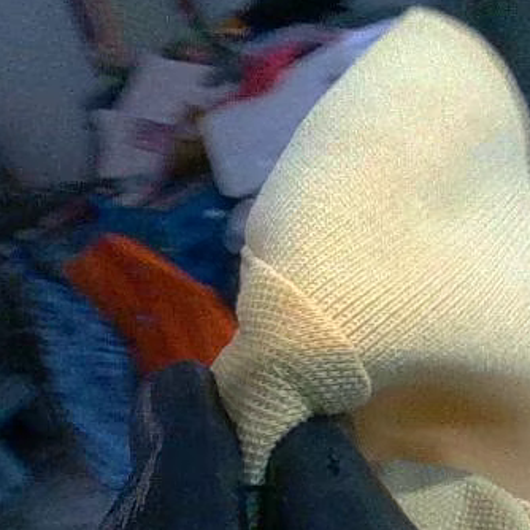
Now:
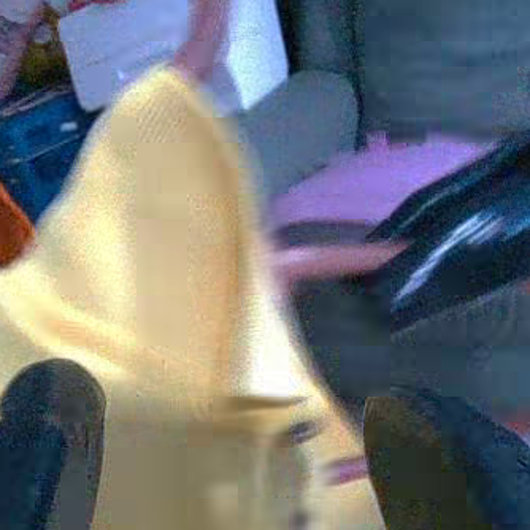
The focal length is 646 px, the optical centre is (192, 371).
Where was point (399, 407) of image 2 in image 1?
on the gripper
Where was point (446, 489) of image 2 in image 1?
on the gripper
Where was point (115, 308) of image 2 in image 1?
hidden
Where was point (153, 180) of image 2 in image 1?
hidden
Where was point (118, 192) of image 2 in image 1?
hidden
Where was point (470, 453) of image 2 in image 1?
on the gripper
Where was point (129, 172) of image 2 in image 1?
hidden
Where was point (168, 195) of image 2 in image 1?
hidden
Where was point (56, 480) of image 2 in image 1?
on the gripper
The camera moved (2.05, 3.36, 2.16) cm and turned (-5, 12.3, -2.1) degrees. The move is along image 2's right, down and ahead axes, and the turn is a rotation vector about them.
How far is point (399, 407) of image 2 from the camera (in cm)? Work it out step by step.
In image 1: it moves with the camera, so can't triangulate
Depth ≈ 9.6 cm
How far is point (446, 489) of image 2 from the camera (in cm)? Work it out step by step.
In image 1: it moves with the camera, so can't triangulate
Depth ≈ 7.7 cm
